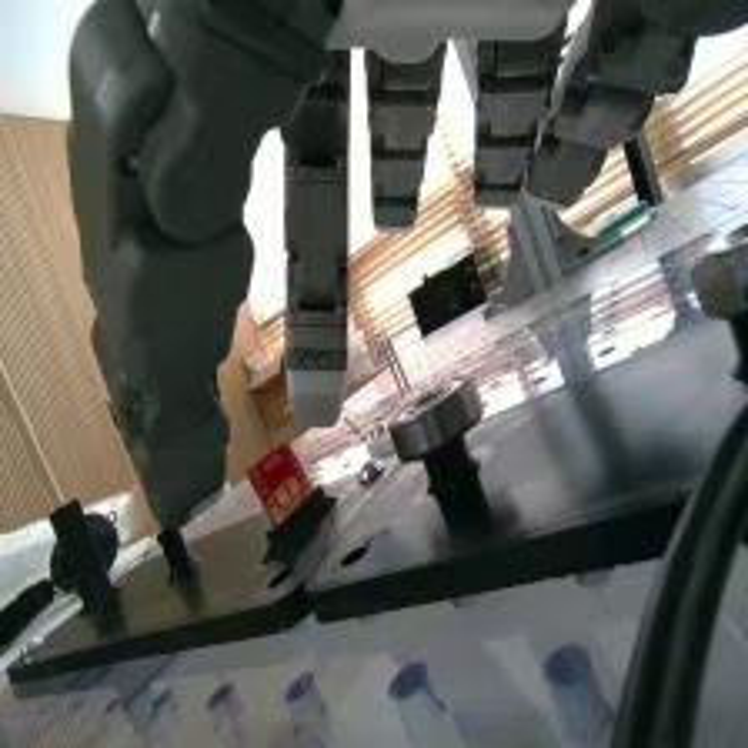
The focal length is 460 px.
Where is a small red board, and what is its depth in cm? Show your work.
Pixel: (278, 479)
Edges: (261, 496), (301, 472)
Size in the image = sqrt((301 - 261)^2 + (496 - 472)^2) = 47 px
Real size ≈ 1.5 cm
Distance = focal length * real size / size in the image = 460 * 1.5 / 47 = 14.7 cm
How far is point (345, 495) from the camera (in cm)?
15.7
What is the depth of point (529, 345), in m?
0.251
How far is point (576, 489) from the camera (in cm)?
8.1
